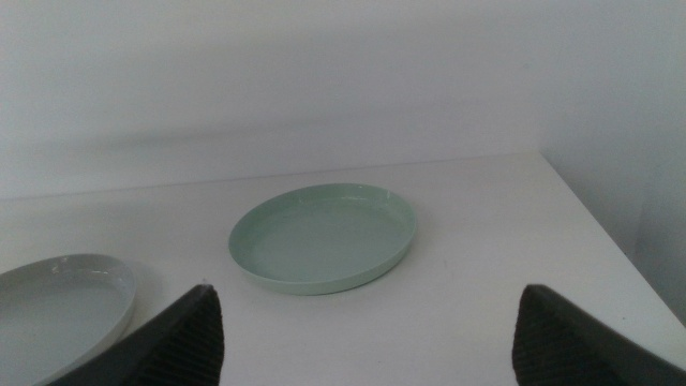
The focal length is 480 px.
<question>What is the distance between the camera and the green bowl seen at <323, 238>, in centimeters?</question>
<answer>48.4 centimeters</answer>
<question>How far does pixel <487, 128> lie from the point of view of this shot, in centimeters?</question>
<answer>60.9 centimeters</answer>
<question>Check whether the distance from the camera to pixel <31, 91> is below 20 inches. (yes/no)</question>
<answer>no</answer>
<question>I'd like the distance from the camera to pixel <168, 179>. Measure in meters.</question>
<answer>0.655 meters</answer>
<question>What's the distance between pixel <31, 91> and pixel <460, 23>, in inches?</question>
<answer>20.8 inches</answer>
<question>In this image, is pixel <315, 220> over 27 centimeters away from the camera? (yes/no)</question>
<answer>yes</answer>
